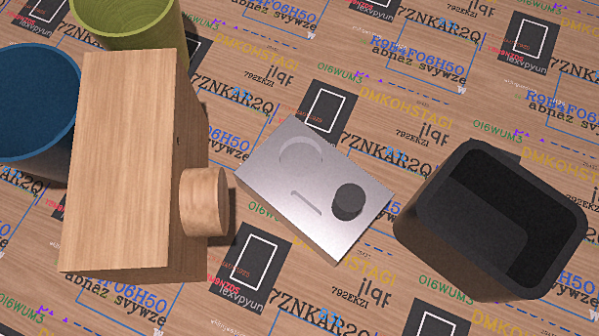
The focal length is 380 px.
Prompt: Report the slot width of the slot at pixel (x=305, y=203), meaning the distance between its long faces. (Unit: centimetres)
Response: about 0.6 centimetres

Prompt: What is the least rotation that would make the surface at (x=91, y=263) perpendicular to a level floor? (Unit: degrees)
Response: about 90°

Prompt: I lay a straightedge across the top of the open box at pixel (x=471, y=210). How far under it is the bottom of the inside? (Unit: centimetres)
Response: about 5.4 centimetres

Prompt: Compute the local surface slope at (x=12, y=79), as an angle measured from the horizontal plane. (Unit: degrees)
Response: about 81°

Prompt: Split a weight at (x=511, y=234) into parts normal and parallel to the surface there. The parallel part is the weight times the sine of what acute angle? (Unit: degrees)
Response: about 0°

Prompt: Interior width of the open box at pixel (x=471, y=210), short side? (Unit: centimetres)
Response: about 6.5 centimetres

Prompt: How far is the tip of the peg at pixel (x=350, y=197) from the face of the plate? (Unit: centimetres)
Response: about 2.6 centimetres

